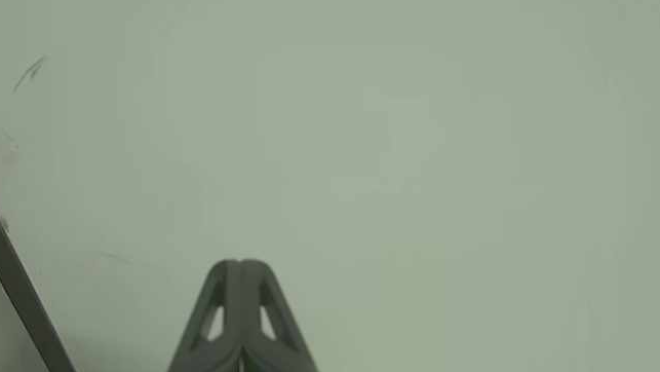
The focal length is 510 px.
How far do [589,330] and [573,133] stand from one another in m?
0.278

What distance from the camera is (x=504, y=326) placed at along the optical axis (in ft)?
2.221

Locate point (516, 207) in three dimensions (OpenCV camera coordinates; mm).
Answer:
(203, 25, 589)

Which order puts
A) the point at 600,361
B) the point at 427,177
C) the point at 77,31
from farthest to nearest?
the point at 600,361, the point at 427,177, the point at 77,31

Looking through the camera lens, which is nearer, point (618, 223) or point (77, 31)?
point (77, 31)

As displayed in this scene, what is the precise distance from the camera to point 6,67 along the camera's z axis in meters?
0.492

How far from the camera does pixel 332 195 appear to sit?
0.585 m

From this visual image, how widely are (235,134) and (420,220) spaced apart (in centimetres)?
23.6

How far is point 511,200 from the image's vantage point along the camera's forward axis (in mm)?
585

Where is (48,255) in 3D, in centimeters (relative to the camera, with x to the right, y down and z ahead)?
(-37.6, 9.4, 61.9)

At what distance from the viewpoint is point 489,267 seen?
632mm

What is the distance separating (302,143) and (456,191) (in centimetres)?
17.9

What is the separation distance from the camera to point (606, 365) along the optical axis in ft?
2.299

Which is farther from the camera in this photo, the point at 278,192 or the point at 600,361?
the point at 600,361

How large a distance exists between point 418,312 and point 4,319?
22.72 inches

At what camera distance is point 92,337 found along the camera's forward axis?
0.698 meters

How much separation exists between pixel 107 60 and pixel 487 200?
439mm

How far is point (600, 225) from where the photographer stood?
597 mm

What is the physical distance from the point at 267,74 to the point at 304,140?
0.271ft

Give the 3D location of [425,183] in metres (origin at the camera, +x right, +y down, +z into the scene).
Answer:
(0.104, -0.001, 0.578)

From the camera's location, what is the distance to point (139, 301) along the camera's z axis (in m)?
0.662

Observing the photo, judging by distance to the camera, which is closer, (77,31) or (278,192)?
(77,31)

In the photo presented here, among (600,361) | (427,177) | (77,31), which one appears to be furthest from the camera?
(600,361)
